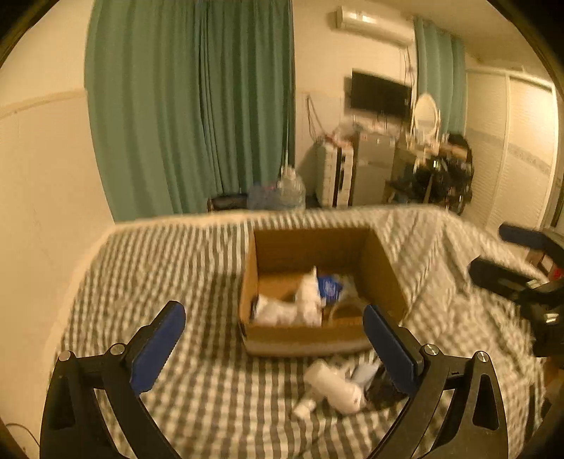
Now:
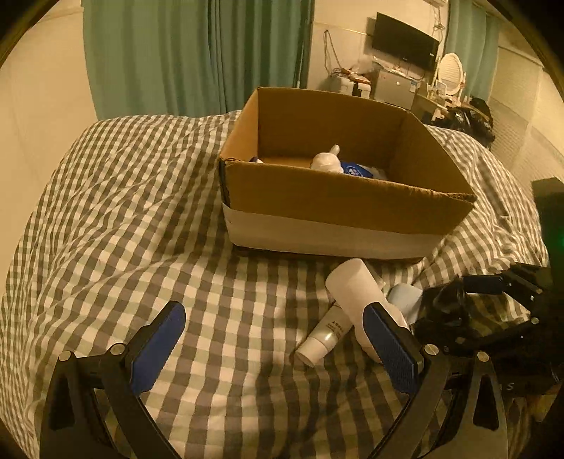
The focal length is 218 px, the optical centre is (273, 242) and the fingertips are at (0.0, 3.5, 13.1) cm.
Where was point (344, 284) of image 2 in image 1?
[316, 377]
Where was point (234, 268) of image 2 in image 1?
[251, 366]
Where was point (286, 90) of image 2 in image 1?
[274, 230]
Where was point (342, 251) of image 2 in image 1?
[317, 353]
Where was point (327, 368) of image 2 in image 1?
[311, 419]
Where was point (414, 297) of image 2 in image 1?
[370, 373]
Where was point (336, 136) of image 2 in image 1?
[314, 254]
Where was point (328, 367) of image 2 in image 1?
[312, 419]
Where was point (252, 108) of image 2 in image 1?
[252, 252]
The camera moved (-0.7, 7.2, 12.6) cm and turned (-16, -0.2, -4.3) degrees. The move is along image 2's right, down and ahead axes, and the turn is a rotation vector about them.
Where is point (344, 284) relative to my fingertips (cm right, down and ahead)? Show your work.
In image 1: (316, 377)
Lens distortion: large, but it mostly cancels out here
Without the rotation = (316, 377) rotated by (16, 0.2, 4.3) degrees = (305, 306)
Shift in x = 305 - 344 = -39 px
Pixels from centre = 305 - 273 = 32 px
Depth = (focal length * move right - pixels from centre * move ahead) / shift = (218 * (-0.7) - 32 * 12.6) / (-39) = (-152.6 - 403.2) / (-39) = -555.8 / (-39) = 14.3 cm
Right of the camera ~ 4.9 cm
Down from the camera ~ 2.9 cm
Offset = (right, down, depth) - fingertips = (4.9, 2.9, 14.3) - (0.0, 3.5, 13.1) = (4.9, -0.6, 1.2) cm
Would the fingertips close on that exact spot? maybe
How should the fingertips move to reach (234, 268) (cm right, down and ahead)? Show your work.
In image 1: (251, 366)
Lens distortion: too large to triangulate
Depth ~ 19.9 cm
Right of the camera = (x - centre x) * depth / focal length = (234 - 273) * 19.9 / 218 = -3.6 cm
Down from the camera = (y - centre y) * depth / focal length = (268 - 242) * 19.9 / 218 = 2.4 cm
Offset = (right, down, depth) - fingertips = (-3.6, 2.4, 19.9) - (0.0, 3.5, 13.1) = (-3.6, -1.1, 6.8) cm
Would the fingertips close on that exact spot? no
